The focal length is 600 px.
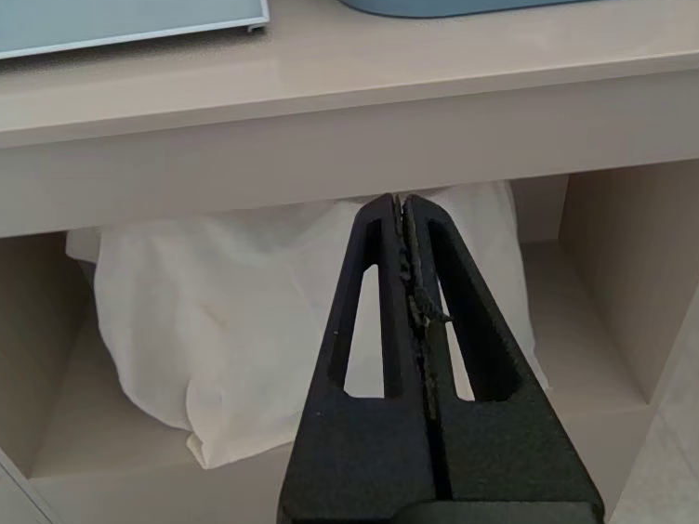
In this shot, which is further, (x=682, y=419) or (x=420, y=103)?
(x=682, y=419)

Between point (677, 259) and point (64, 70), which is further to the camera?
point (677, 259)

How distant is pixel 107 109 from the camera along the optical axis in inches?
17.88

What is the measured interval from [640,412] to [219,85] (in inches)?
26.55

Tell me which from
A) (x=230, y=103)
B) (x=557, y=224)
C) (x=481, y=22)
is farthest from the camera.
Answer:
(x=557, y=224)

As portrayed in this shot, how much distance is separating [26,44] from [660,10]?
53.9cm

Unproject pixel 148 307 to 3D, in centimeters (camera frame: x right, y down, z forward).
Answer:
(-23.4, 5.3, 70.5)

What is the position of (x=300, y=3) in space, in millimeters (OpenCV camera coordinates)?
(-48, -255, 588)

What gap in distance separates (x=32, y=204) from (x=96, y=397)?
0.442 metres

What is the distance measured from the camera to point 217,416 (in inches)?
30.38

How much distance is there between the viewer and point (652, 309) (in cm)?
74.0

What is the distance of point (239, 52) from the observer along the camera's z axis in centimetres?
51.0

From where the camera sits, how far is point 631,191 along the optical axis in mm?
759

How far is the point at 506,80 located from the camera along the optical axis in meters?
0.448

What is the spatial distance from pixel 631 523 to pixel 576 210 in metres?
0.583

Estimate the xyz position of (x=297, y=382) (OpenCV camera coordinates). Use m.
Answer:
(-0.065, 0.151, 0.768)

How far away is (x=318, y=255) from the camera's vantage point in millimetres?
683

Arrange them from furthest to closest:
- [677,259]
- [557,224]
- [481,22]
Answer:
1. [557,224]
2. [677,259]
3. [481,22]

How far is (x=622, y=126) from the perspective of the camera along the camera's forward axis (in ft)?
1.619

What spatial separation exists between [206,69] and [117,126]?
0.299 feet

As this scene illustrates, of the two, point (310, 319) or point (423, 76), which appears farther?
point (310, 319)

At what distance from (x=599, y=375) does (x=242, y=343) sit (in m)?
0.481

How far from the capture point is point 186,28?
0.512 metres
